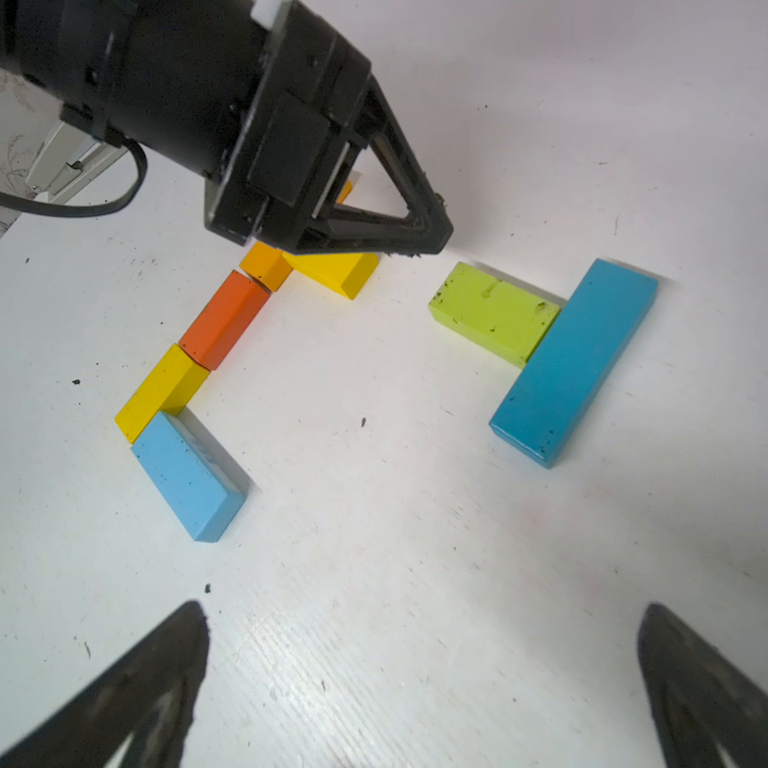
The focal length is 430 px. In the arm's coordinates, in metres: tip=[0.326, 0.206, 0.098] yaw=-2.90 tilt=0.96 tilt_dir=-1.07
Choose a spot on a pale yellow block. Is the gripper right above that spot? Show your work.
Pale yellow block: at (168, 388)
Spot straight below the gripper: (493, 618)
Offset right in the image ≈ -0.198 m
Offset up in the image ≈ 0.120 m
Image right, in the arm's axes = (cos(yaw), sin(yaw)) = (cos(-2.90), sin(-2.90)) = (-0.971, -0.239)
Image up, in the arm's axes = (-sin(yaw), cos(yaw)) = (0.239, -0.971)
Move = offset right × image right + offset up × image up = -0.198 × (-0.971, -0.239) + 0.120 × (0.239, -0.971) = (0.221, -0.069) m
New position = tip + move = (0.326, 0.206) + (0.221, -0.069) = (0.547, 0.137) m
Distance to move = √(0.221² + (-0.069)²) = 0.232 m
Lined up (within 0.02 m)? 0.232 ≥ 0.02, so no
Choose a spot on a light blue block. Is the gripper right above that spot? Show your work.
Light blue block: at (569, 366)
Spot straight below the gripper: (493, 618)
Offset right in the image ≈ 0.042 m
Offset up in the image ≈ 0.092 m
Image right, in the arm's axes = (cos(yaw), sin(yaw)) = (cos(-2.90), sin(-2.90)) = (-0.971, -0.239)
Image up, in the arm's axes = (-sin(yaw), cos(yaw)) = (0.239, -0.971)
Move = offset right × image right + offset up × image up = 0.042 × (-0.971, -0.239) + 0.092 × (0.239, -0.971) = (-0.019, -0.099) m
New position = tip + move = (0.326, 0.206) + (-0.019, -0.099) = (0.307, 0.107) m
Distance to move = √((-0.019)² + (-0.099)²) = 0.101 m
Lined up (within 0.02 m)? 0.101 ≥ 0.02, so no
